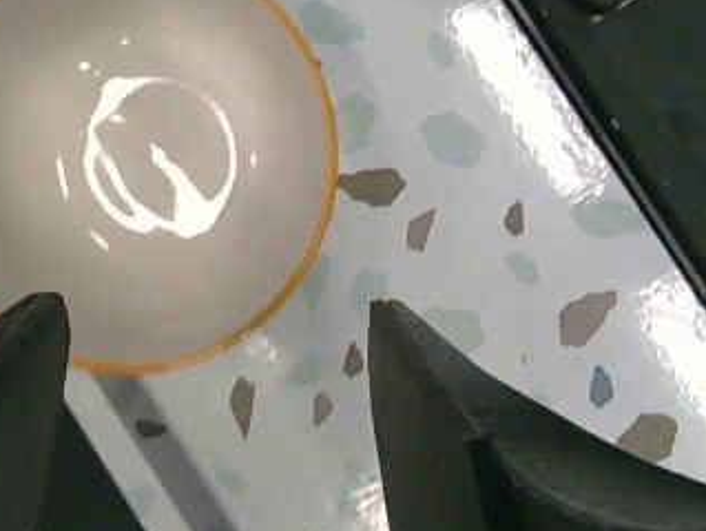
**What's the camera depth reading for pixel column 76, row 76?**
Around 10.4 inches.

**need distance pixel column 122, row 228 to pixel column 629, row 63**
About 6.4 inches.

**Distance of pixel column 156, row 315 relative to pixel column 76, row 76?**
Estimated: 3.1 inches.

